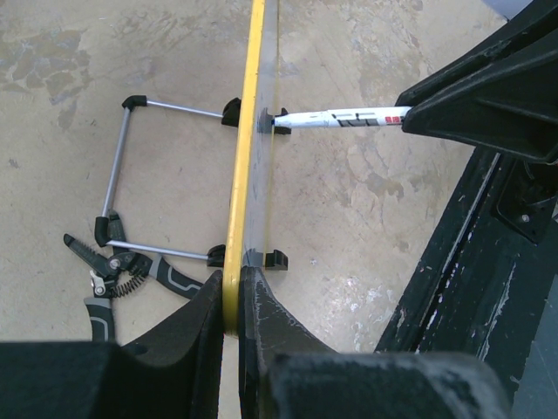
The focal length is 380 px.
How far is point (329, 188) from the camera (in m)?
0.403
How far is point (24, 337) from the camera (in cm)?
28.9
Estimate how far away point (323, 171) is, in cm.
40.8
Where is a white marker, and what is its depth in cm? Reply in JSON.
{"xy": [364, 117], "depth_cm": 20.3}
